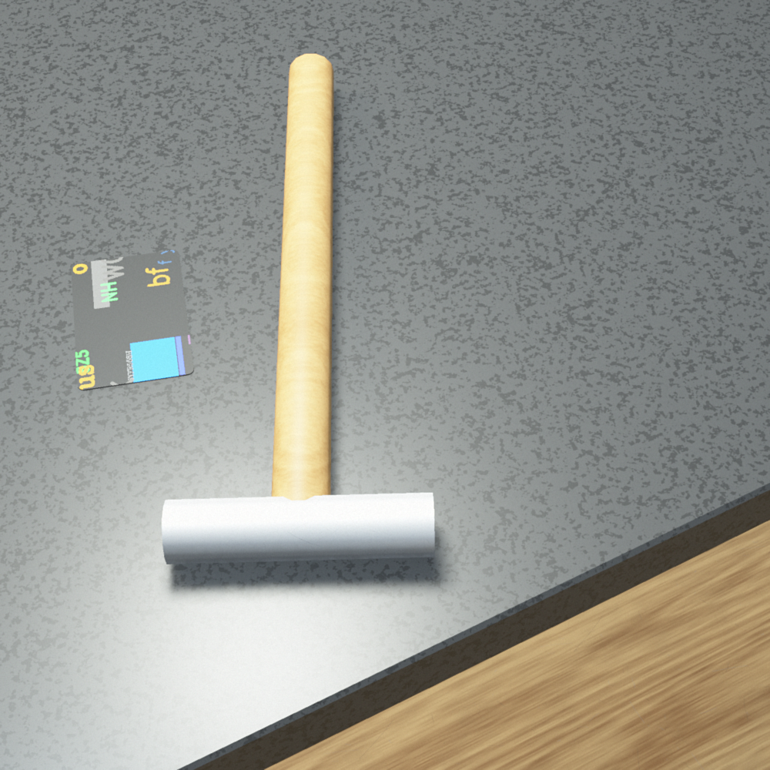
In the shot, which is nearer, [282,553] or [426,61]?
[282,553]

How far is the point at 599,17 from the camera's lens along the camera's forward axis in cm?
85.3

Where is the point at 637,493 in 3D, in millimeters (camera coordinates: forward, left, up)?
(618, -109, -47)

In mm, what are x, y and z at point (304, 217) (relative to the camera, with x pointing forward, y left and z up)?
(702, 39, 82)

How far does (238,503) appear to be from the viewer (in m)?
0.587

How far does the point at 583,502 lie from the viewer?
61.5 centimetres

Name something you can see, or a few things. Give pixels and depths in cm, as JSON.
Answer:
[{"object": "card", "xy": [130, 320], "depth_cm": 69.2}]

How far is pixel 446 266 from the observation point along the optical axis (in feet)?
2.342

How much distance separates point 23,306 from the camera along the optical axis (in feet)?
2.301

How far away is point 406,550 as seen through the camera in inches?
22.96

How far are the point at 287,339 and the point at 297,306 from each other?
0.019m

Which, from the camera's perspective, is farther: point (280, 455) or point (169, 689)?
point (280, 455)

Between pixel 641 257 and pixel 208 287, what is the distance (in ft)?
0.707

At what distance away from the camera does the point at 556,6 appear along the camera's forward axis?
86.1 centimetres

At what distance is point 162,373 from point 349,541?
14.3cm

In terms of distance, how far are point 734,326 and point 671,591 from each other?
40.63 inches

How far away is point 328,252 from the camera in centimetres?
69.4

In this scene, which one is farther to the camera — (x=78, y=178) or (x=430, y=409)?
(x=78, y=178)
